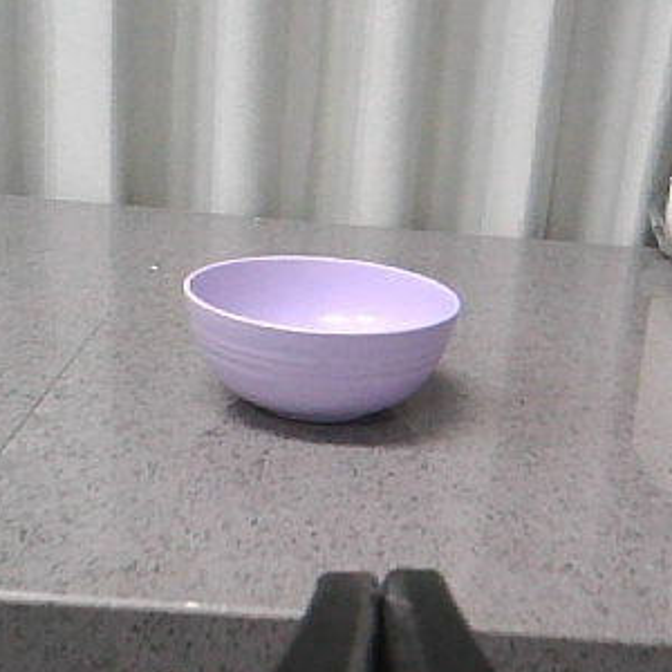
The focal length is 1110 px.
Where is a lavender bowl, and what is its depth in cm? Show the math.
Location: (312, 337)
Endpoints: (193, 325), (442, 352)
Size in the image = √((442 - 193)² + (352 - 325)²) = 250 px
Actual size ≈ 11.5 cm
Distance = focal length × actual size / size in the image = 1110 × 11.5 / 250 = 51.1 cm
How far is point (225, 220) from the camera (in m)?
0.95
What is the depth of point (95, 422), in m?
0.51
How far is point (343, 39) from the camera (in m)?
0.96
